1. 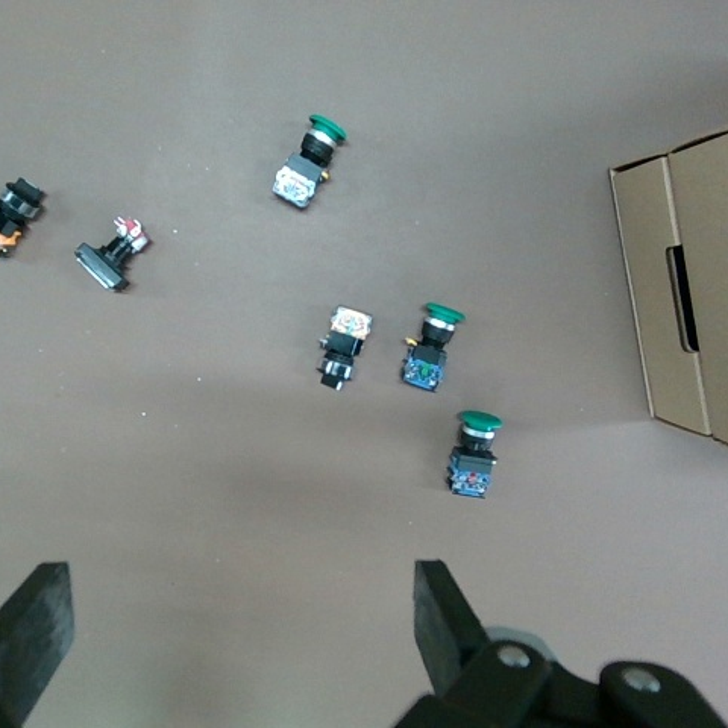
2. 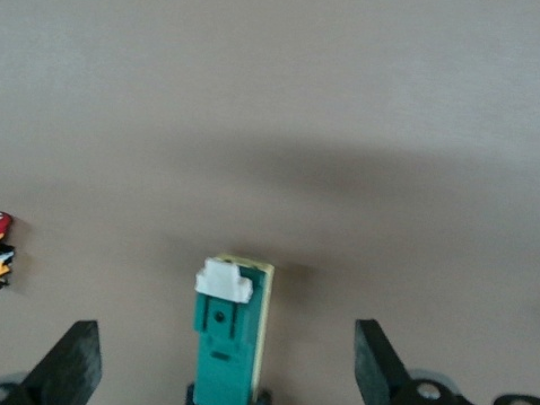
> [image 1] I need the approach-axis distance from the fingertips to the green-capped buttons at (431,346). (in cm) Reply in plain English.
Looks like 40 cm.
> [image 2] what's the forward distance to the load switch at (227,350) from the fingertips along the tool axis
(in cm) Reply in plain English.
15 cm along the approach axis.
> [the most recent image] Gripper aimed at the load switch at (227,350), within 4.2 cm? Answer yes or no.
no
